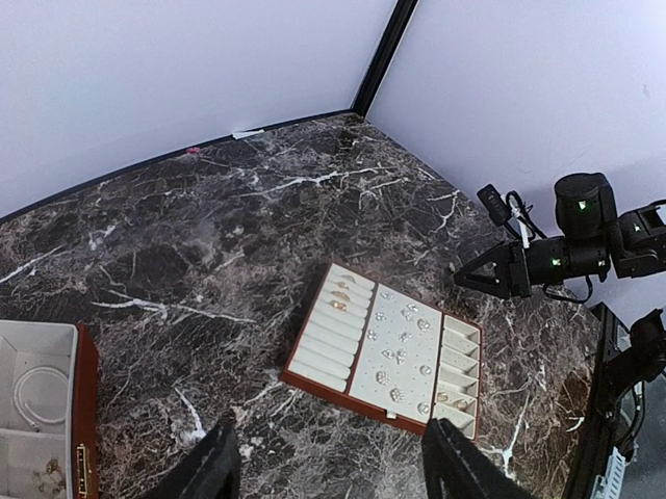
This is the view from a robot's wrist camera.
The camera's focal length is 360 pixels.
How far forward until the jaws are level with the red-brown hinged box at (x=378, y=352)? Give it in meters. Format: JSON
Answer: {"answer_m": 0.214}
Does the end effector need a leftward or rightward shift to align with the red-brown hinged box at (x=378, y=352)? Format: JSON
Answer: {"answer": "right"}
